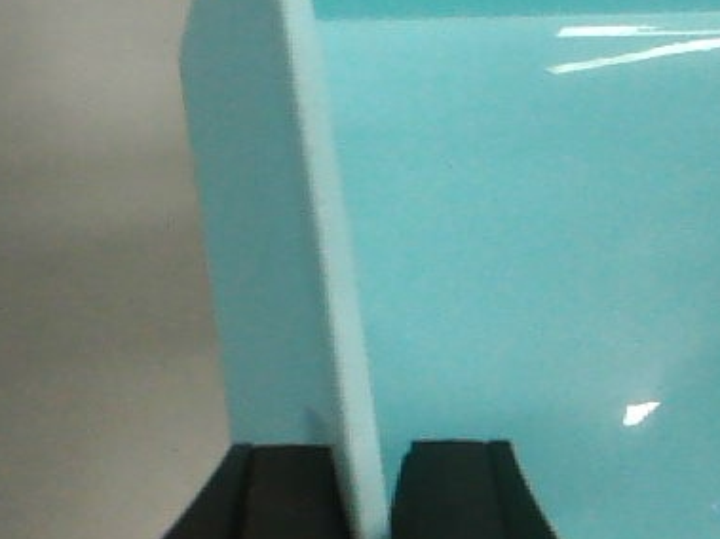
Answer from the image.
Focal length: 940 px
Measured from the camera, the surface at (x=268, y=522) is 9.0 cm away.
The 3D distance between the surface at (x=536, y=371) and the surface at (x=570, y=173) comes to 4.9 cm.
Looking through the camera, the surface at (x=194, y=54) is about 19.0 cm away.
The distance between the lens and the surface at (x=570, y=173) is 22.4 cm.
